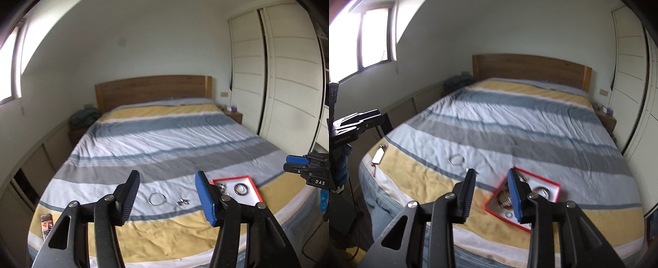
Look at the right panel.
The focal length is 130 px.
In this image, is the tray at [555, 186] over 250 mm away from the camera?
yes

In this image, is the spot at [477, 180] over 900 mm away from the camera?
no

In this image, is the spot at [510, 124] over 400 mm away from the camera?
yes

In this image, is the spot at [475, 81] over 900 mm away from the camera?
yes

